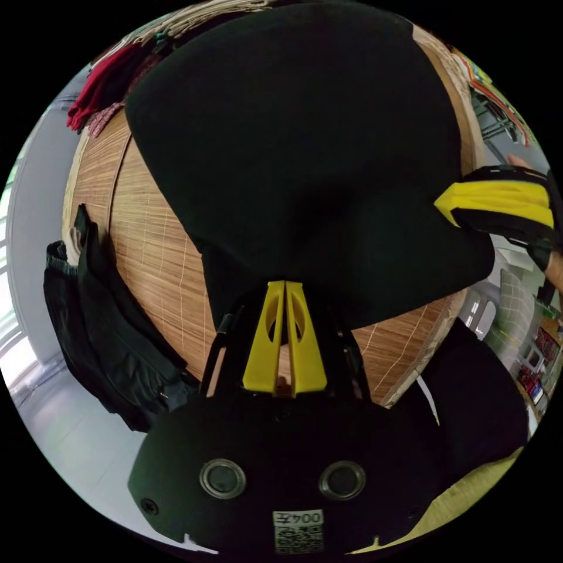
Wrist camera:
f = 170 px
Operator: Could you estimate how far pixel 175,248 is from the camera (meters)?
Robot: 0.243
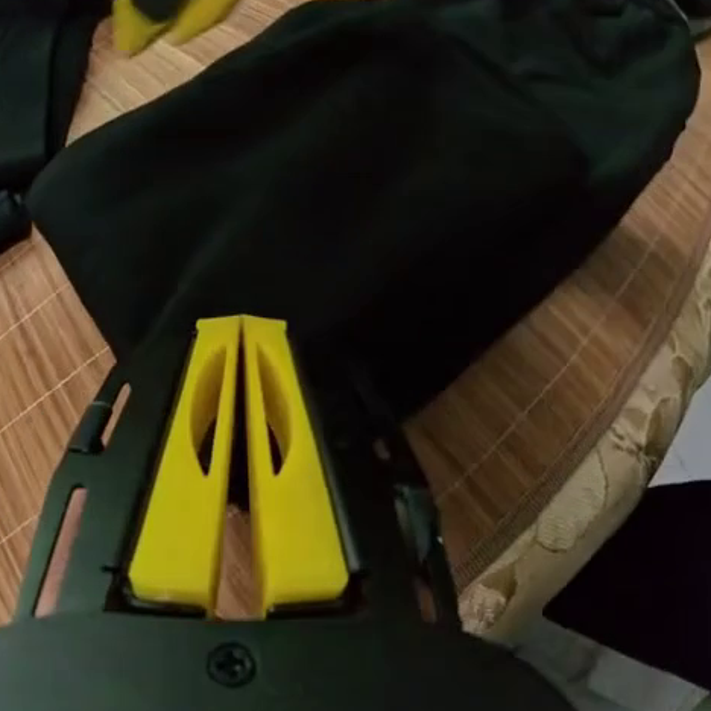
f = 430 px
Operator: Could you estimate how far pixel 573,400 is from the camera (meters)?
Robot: 0.263
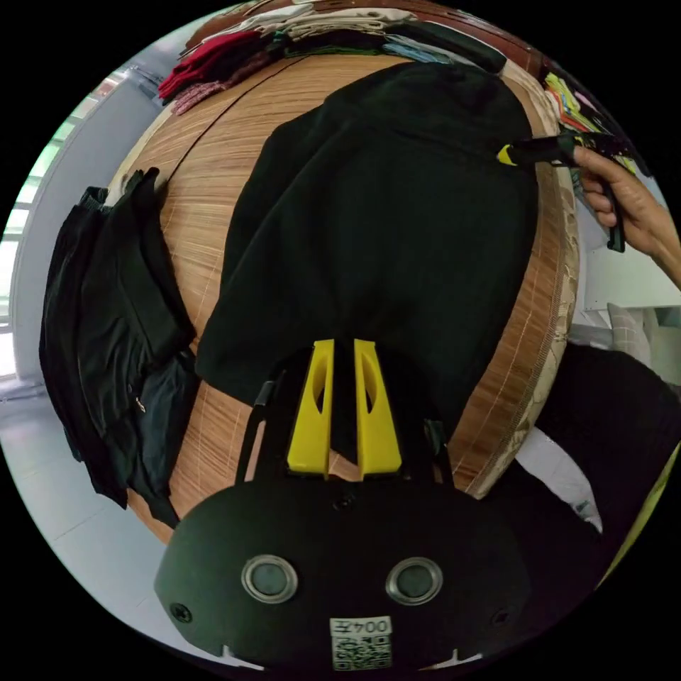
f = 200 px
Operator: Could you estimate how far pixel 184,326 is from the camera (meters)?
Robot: 0.221
